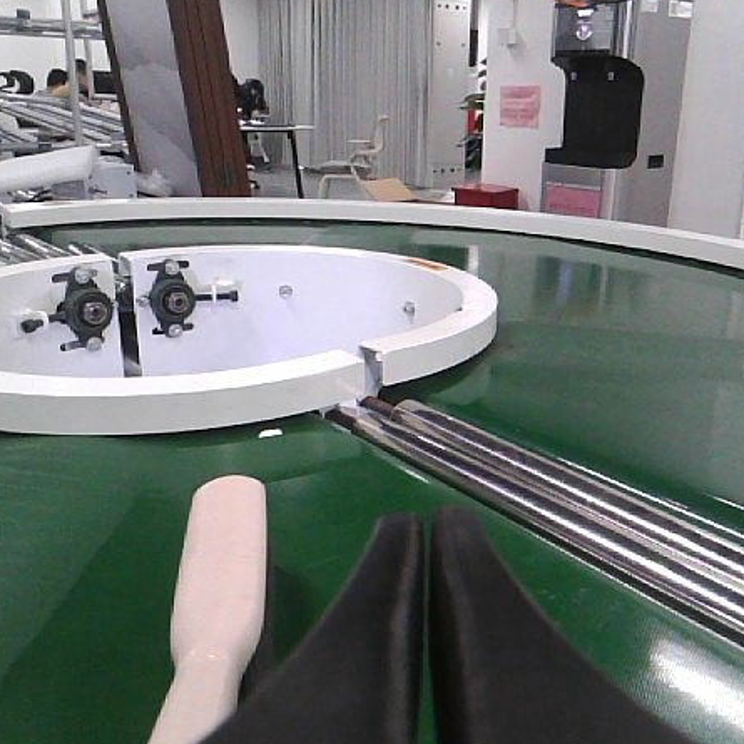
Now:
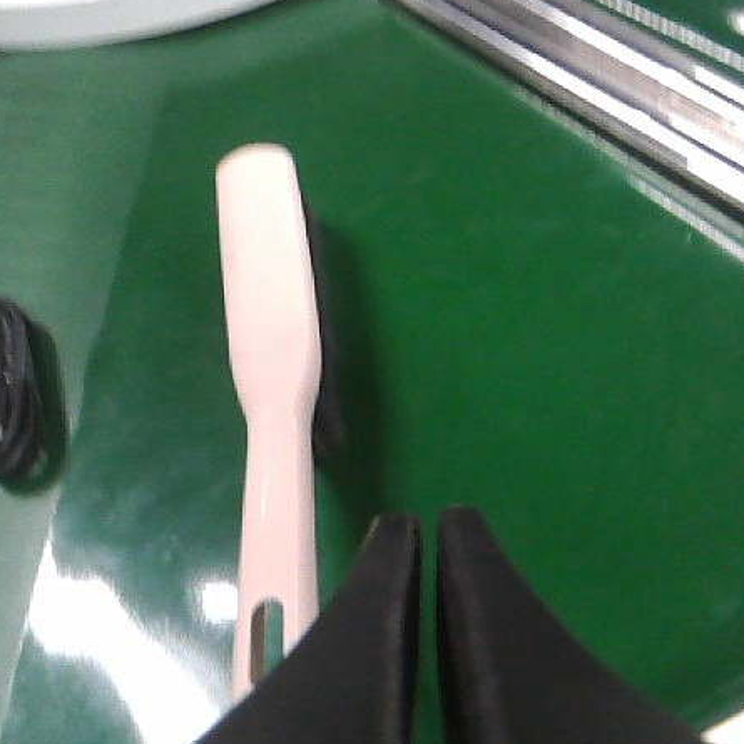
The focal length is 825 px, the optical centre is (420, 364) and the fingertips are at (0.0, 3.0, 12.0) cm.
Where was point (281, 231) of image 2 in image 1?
[246, 529]
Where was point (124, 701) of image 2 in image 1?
out of view
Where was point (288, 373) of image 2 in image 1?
[228, 625]
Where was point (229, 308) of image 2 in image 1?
[181, 580]
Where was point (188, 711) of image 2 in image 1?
out of view
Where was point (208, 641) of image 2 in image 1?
out of view
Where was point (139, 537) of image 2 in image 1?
out of view
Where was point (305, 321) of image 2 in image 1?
[253, 592]
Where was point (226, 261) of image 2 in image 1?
[187, 550]
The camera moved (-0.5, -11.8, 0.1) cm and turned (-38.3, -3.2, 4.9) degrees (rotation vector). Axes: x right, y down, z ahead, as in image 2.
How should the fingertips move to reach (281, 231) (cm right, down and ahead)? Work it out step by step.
Same point in image 1: (246, 529)
Lens distortion: small
Without the rotation = (246, 529) rotated by (38.3, 3.2, -4.9) degrees = (271, -40)
Shift in y = -40 - 231 = -271 px
Pixels from centre = -40 - 364 = -404 px
Depth = (focal length * move down - pixels from centre * move ahead) / shift = (825 * (-11.8) - (-404) * 0.1) / (-271) = (-9735 - (-40.4)) / (-271) = -9694.6 / (-271) = 35.8 cm
Right of the camera = (x - centre x) * depth / focal length = (281 - 420) * 35.8 / 825 = -6.0 cm
Down from the camera = (y - centre y) * depth / focal length = (231 - 364) * 35.8 / 825 = -5.8 cm
Offset = (right, down, depth) - fingertips = (-6.0, -5.8, 35.8) - (0.0, 3.0, 12.0) = (-6.0, -8.8, 23.8) cm
Between the fingers? no
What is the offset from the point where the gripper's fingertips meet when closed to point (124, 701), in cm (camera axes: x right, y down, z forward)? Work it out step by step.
Same point in image 1: out of view, so can't triangulate
Depth: about 31.3 cm
Right of the camera: about -11.1 cm
Down from the camera: about 12.7 cm
Offset = (right, down, depth) - fingertips = (-11.1, 12.7, 31.3) - (0.0, 3.0, 12.0) = (-11.1, 9.7, 19.3) cm
Between the fingers? no
